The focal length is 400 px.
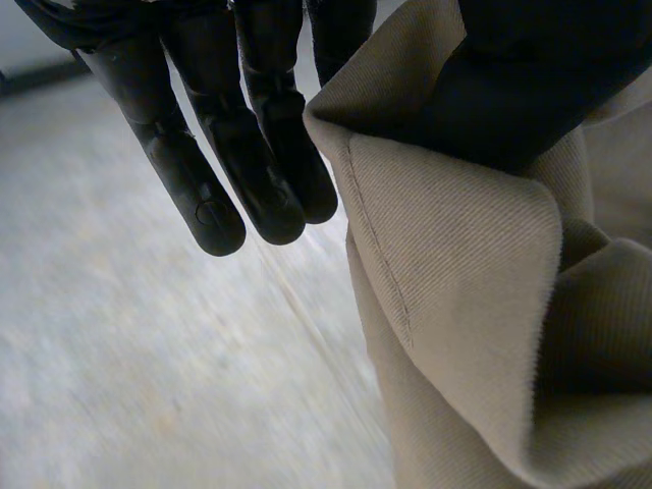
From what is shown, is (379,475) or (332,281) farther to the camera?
(332,281)

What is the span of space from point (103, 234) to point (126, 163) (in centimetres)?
22.1

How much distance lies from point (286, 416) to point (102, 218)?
2.006 ft

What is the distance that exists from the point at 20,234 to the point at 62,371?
361 mm

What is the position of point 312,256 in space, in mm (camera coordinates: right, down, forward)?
(-32, 18, 861)

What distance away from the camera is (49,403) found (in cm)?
68.5

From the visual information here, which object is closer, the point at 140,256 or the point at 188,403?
the point at 188,403

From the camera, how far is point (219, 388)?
2.306 ft

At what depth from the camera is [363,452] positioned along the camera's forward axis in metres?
0.65

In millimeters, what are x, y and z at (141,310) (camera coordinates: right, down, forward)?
(-365, 122, 782)

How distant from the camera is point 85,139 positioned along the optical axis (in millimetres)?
1051

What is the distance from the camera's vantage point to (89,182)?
965mm

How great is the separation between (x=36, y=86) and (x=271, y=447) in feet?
3.90

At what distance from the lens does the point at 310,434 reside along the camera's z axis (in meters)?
0.67

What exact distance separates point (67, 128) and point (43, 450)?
0.82 metres

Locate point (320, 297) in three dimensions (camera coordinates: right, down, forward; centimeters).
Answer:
(-1.3, 10.1, 80.5)

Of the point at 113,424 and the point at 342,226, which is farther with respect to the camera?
the point at 342,226

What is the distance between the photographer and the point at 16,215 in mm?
906

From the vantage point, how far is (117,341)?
74.7cm

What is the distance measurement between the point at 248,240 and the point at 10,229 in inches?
21.04

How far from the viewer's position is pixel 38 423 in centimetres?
66.8
